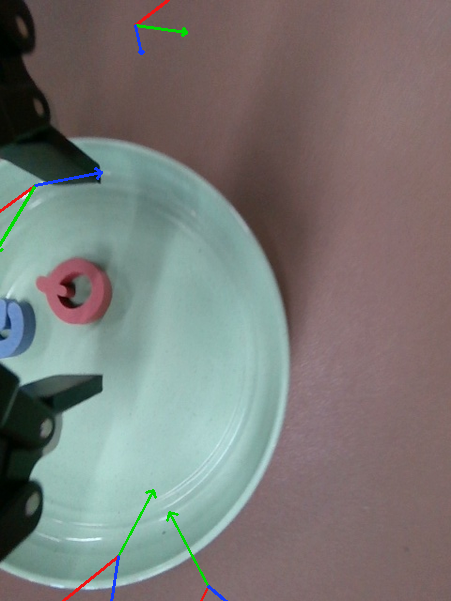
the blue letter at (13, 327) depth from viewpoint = 7.2 in
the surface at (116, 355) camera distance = 7.1 in
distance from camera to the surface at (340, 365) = 6.4 in
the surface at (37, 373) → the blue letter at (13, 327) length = 1.0 in
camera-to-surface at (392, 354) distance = 6.2 in
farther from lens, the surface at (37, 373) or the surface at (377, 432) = The surface at (37, 373)
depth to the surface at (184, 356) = 6.8 in
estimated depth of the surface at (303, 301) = 6.5 in
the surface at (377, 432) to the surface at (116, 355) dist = 5.0 in
